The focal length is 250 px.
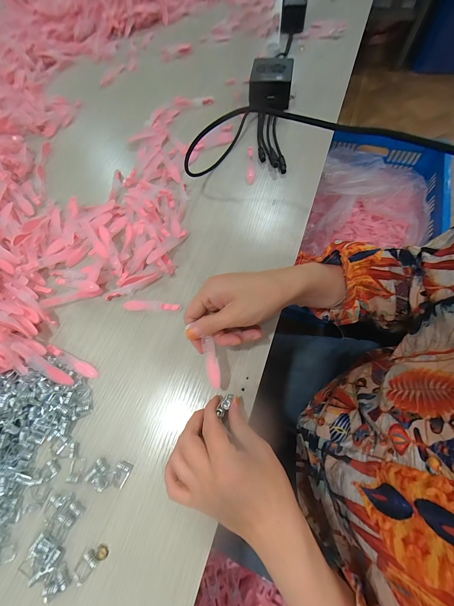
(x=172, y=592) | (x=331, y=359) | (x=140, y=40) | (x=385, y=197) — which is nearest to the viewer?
(x=172, y=592)

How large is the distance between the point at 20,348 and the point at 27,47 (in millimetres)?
747

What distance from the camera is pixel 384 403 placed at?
244 millimetres

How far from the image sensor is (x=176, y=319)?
0.323m

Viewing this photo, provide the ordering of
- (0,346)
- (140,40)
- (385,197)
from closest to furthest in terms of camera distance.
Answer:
(0,346)
(140,40)
(385,197)

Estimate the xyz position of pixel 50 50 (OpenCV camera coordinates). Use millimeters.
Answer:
(-423, -605, 598)

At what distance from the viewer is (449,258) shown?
247 mm

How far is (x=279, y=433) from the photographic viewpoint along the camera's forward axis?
1.494 ft

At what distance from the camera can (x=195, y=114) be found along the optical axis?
521mm

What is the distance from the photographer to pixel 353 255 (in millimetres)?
299

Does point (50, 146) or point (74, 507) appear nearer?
point (74, 507)

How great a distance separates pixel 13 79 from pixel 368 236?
3.400 feet

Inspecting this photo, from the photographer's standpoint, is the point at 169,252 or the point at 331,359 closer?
the point at 169,252

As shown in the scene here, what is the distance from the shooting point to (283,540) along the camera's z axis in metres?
0.200

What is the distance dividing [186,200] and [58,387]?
31.1 centimetres

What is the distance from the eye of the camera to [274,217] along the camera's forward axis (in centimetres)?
37.9

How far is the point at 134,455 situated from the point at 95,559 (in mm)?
86

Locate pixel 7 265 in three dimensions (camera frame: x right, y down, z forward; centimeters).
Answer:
(-31.1, -5.3, 35.4)

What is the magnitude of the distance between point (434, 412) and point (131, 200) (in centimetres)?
45.7

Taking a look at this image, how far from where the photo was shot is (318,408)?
16.16 inches

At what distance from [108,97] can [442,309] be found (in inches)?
29.93

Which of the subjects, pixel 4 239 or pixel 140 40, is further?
pixel 140 40

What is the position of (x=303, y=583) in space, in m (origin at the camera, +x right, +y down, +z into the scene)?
(0.060, 0.220, 0.195)
